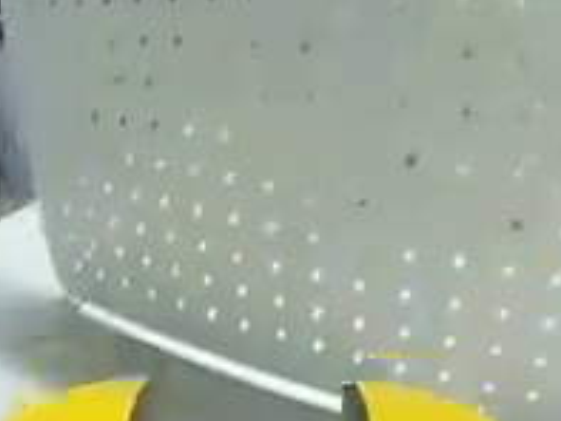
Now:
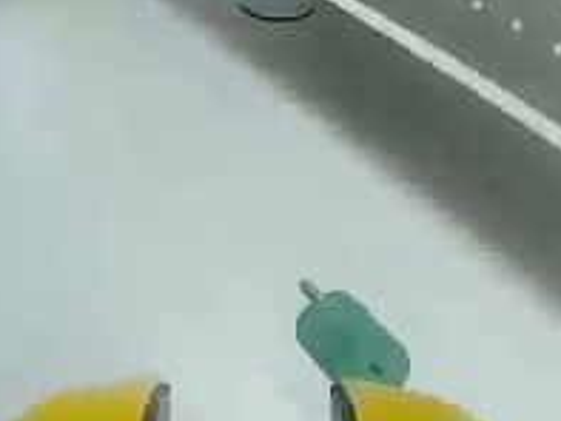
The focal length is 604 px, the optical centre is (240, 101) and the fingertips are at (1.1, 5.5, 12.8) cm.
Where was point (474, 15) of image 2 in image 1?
[207, 291]
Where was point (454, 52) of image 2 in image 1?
[190, 334]
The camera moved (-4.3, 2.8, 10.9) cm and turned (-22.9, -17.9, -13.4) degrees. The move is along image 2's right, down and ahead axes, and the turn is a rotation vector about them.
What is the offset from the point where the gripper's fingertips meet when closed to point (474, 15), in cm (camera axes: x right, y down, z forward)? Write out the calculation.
Match in image 1: (207, 291)
Lens distortion: too large to triangulate
Estimated depth ≈ 30.0 cm
Right of the camera ≈ 12.3 cm
Down from the camera ≈ -4.6 cm
Offset = (right, down, depth) − fingertips = (12.3, -4.6, 30.0) − (1.1, 5.5, 12.8) = (11.2, -10.1, 17.2) cm
Between the fingers? no
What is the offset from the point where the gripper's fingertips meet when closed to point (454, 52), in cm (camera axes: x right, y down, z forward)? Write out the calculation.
Match in image 1: (190, 334)
Lens distortion: too large to triangulate
Estimated depth ≈ 32.2 cm
Right of the camera ≈ 11.9 cm
Down from the camera ≈ -2.8 cm
Offset = (right, down, depth) − fingertips = (11.9, -2.8, 32.2) − (1.1, 5.5, 12.8) = (10.8, -8.3, 19.4) cm
Between the fingers? no
